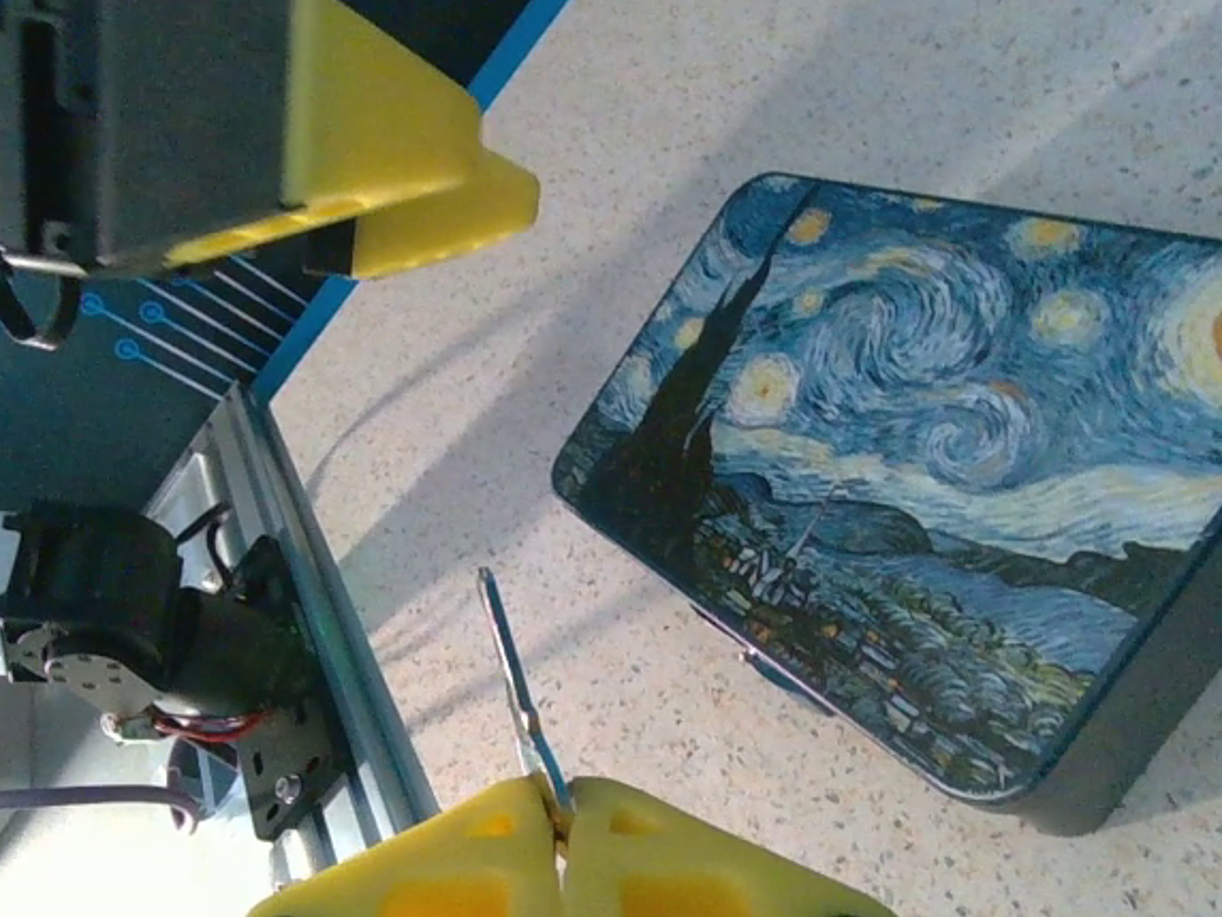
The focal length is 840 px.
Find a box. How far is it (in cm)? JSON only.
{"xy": [915, 432], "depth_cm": 20.3}
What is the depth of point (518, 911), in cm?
6.6
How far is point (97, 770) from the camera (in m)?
0.611
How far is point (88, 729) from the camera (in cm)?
64.6
